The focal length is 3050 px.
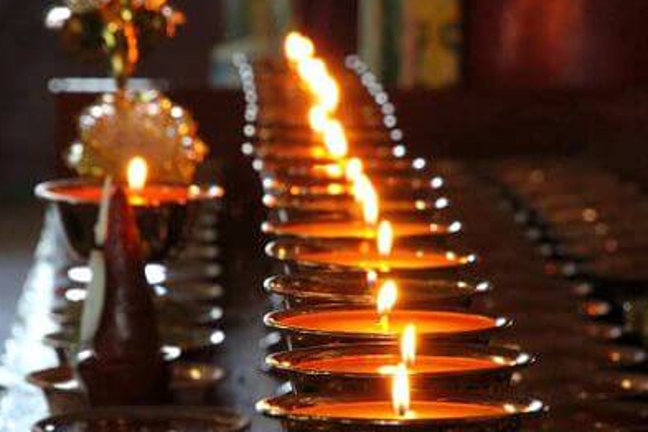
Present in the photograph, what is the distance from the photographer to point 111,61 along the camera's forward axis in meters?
5.93

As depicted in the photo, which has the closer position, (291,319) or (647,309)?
(291,319)

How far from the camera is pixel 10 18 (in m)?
22.6

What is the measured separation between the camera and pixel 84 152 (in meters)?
5.97

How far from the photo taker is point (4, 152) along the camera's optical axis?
899 inches

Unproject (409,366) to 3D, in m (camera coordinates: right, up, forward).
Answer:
(0.07, -0.12, 2.37)

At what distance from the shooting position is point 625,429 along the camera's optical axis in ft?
10.9

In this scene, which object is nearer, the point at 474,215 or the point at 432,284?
the point at 432,284

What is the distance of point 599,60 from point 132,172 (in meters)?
4.71

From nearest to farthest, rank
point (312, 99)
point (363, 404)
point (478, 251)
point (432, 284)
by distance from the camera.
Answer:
point (363, 404) < point (432, 284) < point (478, 251) < point (312, 99)

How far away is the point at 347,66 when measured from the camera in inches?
385

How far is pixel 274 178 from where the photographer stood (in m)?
4.24

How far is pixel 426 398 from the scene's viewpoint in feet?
7.65

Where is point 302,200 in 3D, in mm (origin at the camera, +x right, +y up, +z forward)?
(-27, 20, 3822)

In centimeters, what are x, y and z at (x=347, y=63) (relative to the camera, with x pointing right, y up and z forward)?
(8, 51, 1027)

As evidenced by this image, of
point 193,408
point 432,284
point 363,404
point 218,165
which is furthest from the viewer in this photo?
point 218,165

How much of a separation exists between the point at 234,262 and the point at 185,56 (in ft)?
54.5

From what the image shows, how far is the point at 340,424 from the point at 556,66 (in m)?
6.83

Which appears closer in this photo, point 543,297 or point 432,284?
point 432,284

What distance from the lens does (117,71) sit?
591cm

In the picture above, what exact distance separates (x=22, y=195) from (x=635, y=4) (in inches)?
578

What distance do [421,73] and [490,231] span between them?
563cm

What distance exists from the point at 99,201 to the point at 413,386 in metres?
2.03
